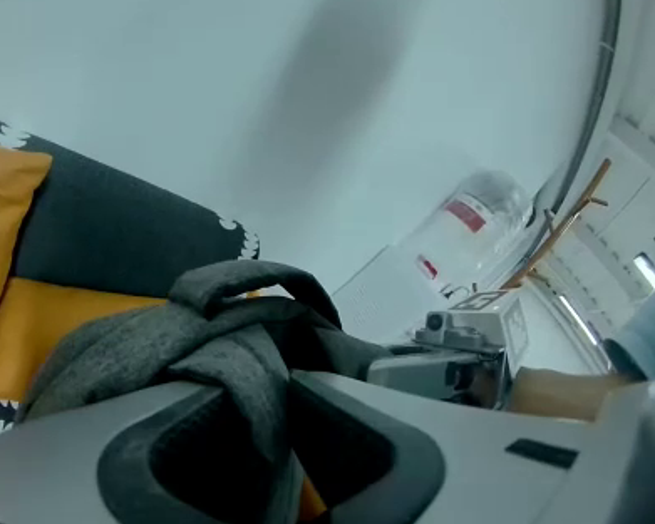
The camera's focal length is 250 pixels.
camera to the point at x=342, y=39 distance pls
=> The estimated depth of the point at x=342, y=39 from the camera is 35.1 cm.
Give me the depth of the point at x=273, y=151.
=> The depth of the point at x=273, y=151 is 44.6 cm.
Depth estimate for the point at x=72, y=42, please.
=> Relative to the camera, the point at x=72, y=42 sits at a depth of 14.2 cm.
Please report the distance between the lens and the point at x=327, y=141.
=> The range from the camera to the point at x=327, y=141 is 49.7 cm.
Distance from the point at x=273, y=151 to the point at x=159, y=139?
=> The real-world distance between the point at x=159, y=139 and the point at x=273, y=151 is approximately 20.9 cm.
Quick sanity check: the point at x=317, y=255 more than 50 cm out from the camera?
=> Yes.
